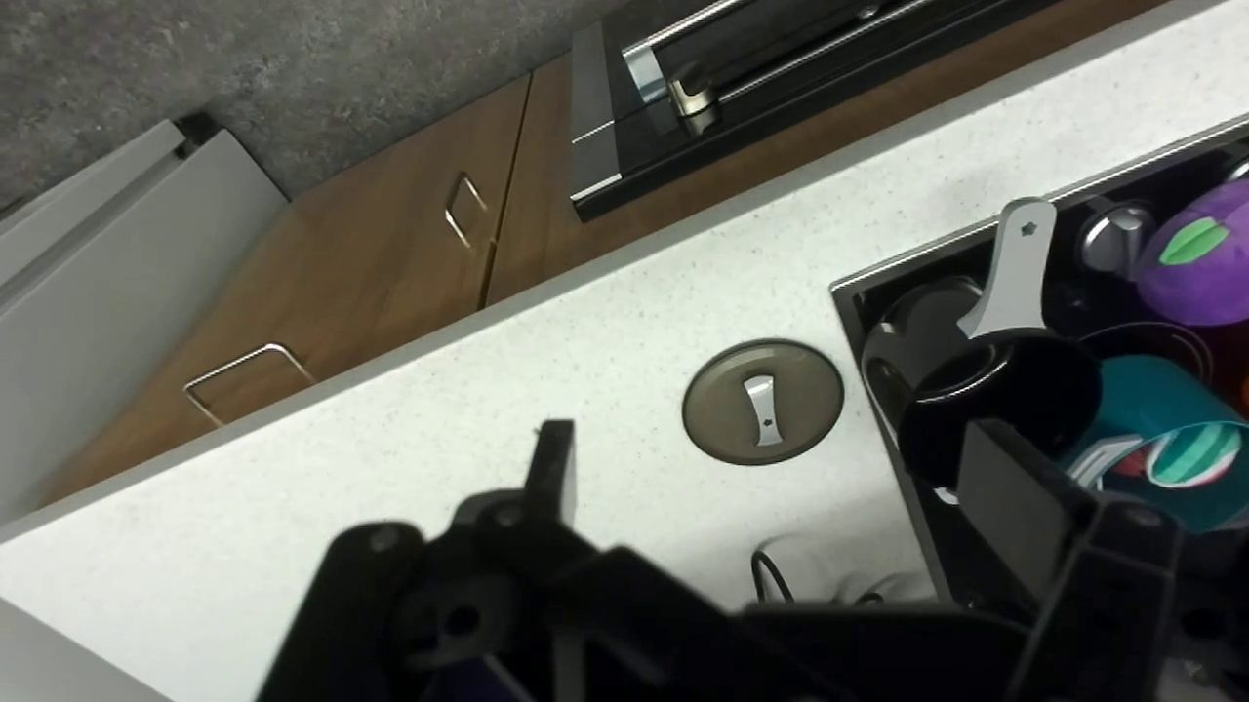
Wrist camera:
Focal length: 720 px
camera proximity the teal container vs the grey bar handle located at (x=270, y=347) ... The teal container
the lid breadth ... 11 centimetres
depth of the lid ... 48 centimetres
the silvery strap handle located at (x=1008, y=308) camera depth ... 36 centimetres
